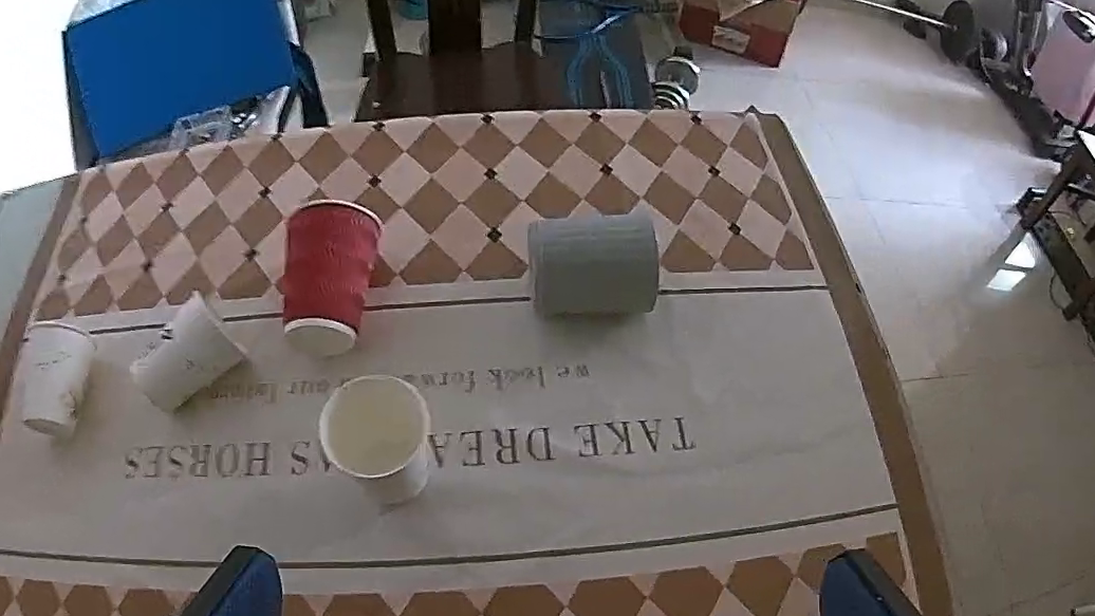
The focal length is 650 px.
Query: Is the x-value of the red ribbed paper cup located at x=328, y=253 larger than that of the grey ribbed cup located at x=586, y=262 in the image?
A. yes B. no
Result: B
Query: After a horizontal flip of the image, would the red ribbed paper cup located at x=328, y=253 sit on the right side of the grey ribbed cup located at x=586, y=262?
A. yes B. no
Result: A
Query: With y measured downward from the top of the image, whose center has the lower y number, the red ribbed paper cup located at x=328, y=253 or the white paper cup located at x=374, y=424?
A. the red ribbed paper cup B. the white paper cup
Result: A
